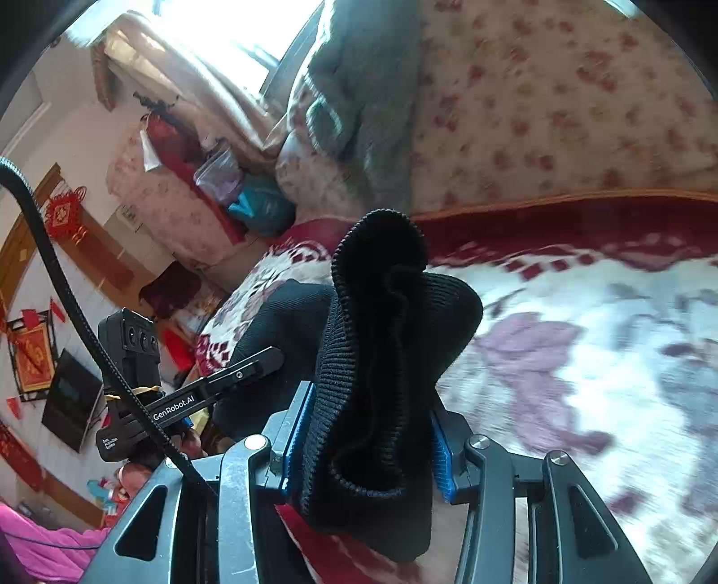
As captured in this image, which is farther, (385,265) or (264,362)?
(264,362)

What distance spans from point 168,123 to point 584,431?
158.2 centimetres

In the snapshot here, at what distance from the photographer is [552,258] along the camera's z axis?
23.9cm

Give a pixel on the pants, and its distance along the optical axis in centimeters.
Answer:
[386, 341], 8.5 centimeters

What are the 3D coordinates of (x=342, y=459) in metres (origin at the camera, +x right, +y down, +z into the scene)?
(-0.006, 0.042, 0.075)

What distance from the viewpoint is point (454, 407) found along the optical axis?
19.8 centimetres

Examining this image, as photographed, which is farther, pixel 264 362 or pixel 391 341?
pixel 264 362

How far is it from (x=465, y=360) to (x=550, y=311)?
8.8cm

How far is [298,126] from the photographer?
0.600 m

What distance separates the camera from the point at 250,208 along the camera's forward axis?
0.908 meters

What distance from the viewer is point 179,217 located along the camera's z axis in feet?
4.075

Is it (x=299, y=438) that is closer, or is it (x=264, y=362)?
(x=299, y=438)

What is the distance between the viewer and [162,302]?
1.201m

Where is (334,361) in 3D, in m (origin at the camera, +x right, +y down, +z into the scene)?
(-0.009, 0.014, 0.090)

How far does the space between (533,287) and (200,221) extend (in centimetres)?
156.8

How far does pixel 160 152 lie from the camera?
2.726ft

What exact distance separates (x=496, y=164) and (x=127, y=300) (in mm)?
1854

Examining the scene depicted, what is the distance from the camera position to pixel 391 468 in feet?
0.248
